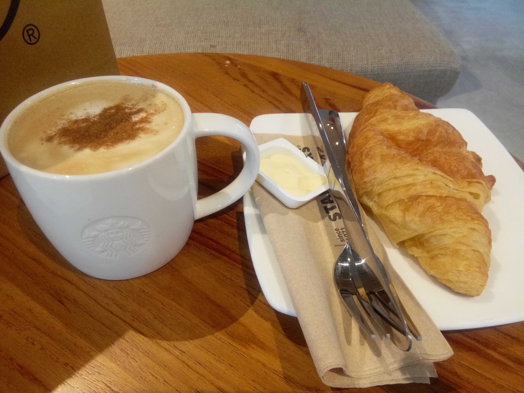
> The metal knife is how far from the camera?
277 mm
> The latte in mug is how far from the camera?
247 mm
> The butter pat seen at (290, 173) is how far from the camera?
307 mm
> The croissant is how far from the camera?
296 mm
